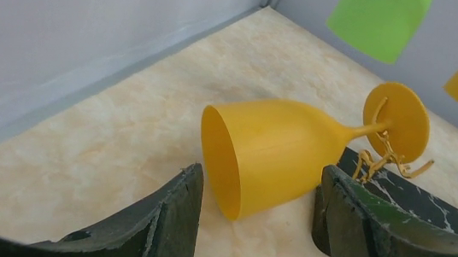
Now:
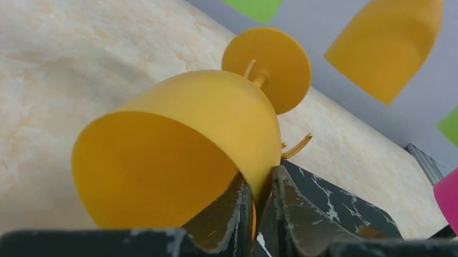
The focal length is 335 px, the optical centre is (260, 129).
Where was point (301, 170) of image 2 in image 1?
[418, 188]
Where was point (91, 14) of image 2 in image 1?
[247, 53]
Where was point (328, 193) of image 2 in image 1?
[445, 212]
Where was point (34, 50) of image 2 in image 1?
[217, 82]
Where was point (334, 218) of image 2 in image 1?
[451, 233]
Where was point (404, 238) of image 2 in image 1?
on the gripper
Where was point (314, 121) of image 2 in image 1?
[433, 145]
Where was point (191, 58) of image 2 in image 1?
[320, 86]
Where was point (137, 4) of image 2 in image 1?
[277, 42]
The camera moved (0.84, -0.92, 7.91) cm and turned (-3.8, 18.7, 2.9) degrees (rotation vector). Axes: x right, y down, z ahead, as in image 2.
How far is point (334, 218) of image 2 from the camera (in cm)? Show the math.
In image 1: (451, 233)
Lens distortion: small
Corrected for the turn = (451, 233) rotated by (3.8, -18.7, -2.9) degrees = (327, 193)
Shift in y = 193 − 218 = -25 px
Pixels from centre = 193 − 129 = 64 px
Depth = (focal length × move down − pixels from centre × move ahead) ÷ shift = (335 × (-0.92) − 64 × 7.91) ÷ (-25) = (-308.2 − 506.24) ÷ (-25) = -814.44 ÷ (-25) = 32.6 cm
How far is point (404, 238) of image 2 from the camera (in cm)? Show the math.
In image 1: it moves with the camera, so can't triangulate
Estimated depth ≈ 3.4 cm
